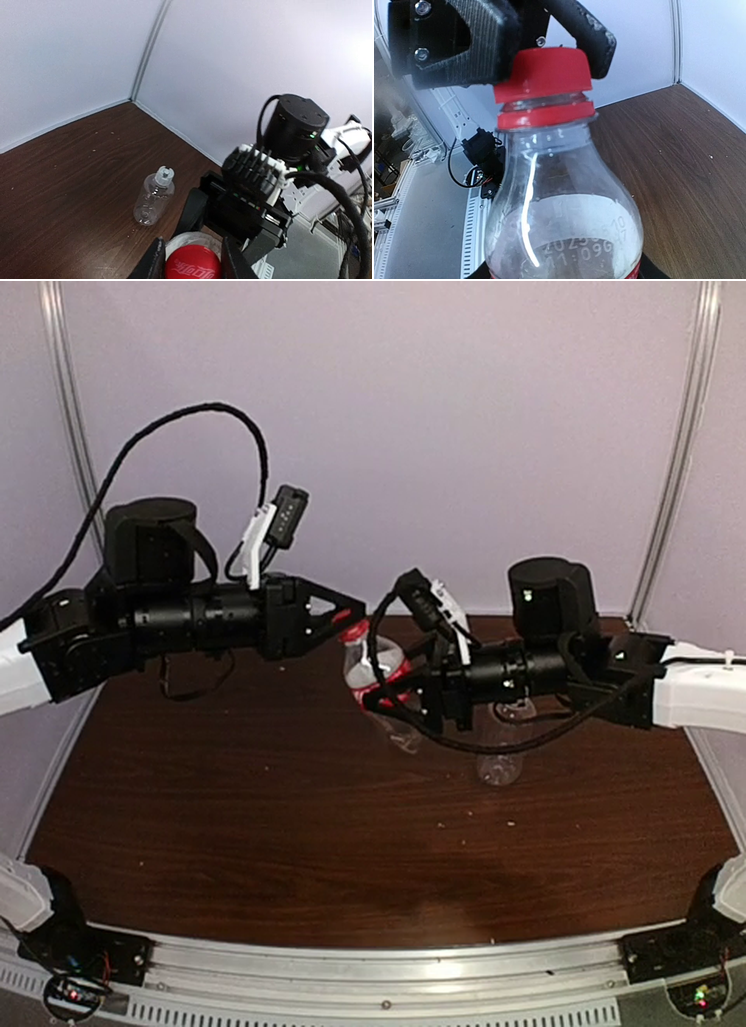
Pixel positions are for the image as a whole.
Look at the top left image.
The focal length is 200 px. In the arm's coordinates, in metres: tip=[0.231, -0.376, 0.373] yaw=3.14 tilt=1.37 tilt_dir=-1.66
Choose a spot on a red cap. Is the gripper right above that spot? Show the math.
Red cap: at (191, 265)
Going straight down, the gripper lands at: (193, 246)
Error right in the image ≈ -0.002 m
Error up in the image ≈ -0.012 m
Image right, in the arm's axes = (cos(yaw), sin(yaw)) = (cos(3.14), sin(3.14)) = (-1.000, 0.002)
Image up, in the arm's axes = (-sin(yaw), cos(yaw)) = (-0.002, -1.000)
Move = error right × image right + error up × image up = -0.002 × (-1.000, 0.002) + (-0.012) × (-0.002, -1.000) = (0.002, 0.012) m
Goal = tip + move = (0.231, -0.376) + (0.002, 0.012) = (0.233, -0.364) m
Length of the move = √(0.002² + 0.012²) = 0.012 m
Lined up (within 0.02 m)? 0.012 < 0.02, so yes
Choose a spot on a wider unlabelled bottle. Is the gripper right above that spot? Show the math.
Wider unlabelled bottle: at (153, 197)
Going straight down, the gripper lands at: (193, 246)
Error right in the image ≈ 0.009 m (measured in the arm's xy plane; from this camera angle, the point appears left of the landing spot)
Error up in the image ≈ 0.202 m
Image right, in the arm's axes = (cos(yaw), sin(yaw)) = (cos(3.14), sin(3.14)) = (-1.000, 0.002)
Image up, in the arm's axes = (-sin(yaw), cos(yaw)) = (-0.002, -1.000)
Move = error right × image right + error up × image up = 0.009 × (-1.000, 0.002) + 0.202 × (-0.002, -1.000) = (-0.009, -0.202) m
Goal = tip + move = (0.231, -0.376) + (-0.009, -0.202) = (0.222, -0.578) m
Length of the move = √((-0.009)² + (-0.202)²) = 0.202 m
Lined up (within 0.02 m)? 0.202 ≥ 0.02, so no
